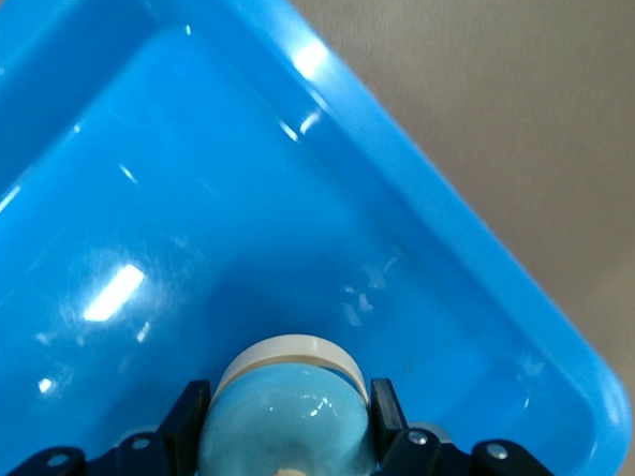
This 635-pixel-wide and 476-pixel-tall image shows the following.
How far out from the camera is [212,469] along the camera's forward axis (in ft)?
0.402

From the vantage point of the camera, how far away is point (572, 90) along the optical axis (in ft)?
0.538

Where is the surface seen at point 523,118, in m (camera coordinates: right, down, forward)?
(0.082, -0.047, 0.165)

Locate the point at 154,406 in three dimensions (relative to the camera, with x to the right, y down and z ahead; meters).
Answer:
(-0.069, 0.072, 0.173)

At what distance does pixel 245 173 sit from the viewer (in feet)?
0.524

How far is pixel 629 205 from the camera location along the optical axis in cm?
17.3

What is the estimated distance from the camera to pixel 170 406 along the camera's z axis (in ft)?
0.569

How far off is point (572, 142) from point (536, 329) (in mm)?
79

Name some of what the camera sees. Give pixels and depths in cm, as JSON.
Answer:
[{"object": "bell", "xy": [282, 420], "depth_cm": 12.2}]

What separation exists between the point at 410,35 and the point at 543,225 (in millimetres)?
94

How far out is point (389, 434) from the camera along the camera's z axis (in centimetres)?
11.7

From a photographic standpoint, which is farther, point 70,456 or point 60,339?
point 60,339

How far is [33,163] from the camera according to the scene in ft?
0.503

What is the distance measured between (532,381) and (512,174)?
0.282ft

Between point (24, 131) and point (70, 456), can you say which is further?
point (24, 131)

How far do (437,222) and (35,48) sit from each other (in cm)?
13.4

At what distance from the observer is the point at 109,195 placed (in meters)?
0.158

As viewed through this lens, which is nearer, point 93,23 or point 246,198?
point 93,23
